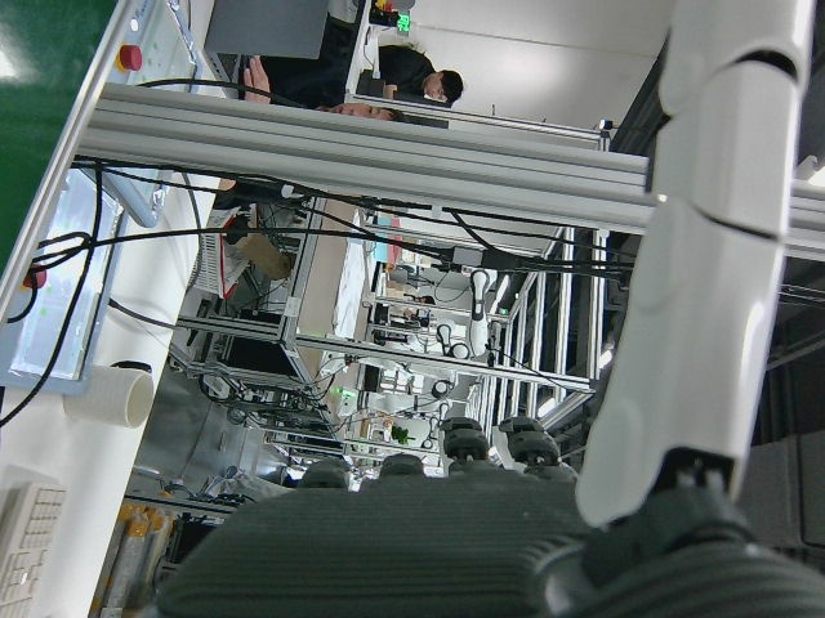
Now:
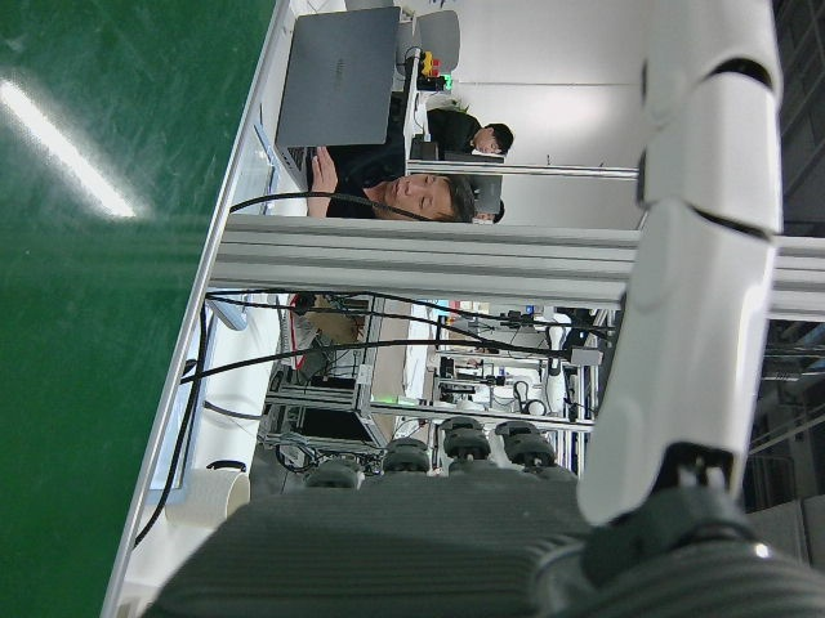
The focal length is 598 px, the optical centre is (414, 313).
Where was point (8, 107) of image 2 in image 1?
out of view
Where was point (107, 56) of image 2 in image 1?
out of view
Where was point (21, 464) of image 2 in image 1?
out of view
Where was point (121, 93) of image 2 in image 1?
out of view
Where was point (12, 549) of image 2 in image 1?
out of view
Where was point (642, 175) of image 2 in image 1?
on the gripper
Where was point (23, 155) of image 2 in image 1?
out of view
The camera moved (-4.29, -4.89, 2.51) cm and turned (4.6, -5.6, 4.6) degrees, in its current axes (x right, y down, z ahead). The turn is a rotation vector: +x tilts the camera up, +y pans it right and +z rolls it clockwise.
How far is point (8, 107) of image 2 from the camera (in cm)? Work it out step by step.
In image 1: out of view, so can't triangulate
Depth by eye ~ 20.8 cm
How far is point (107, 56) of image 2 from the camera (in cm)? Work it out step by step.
In image 1: out of view, so can't triangulate
Depth by eye ~ 25.8 cm
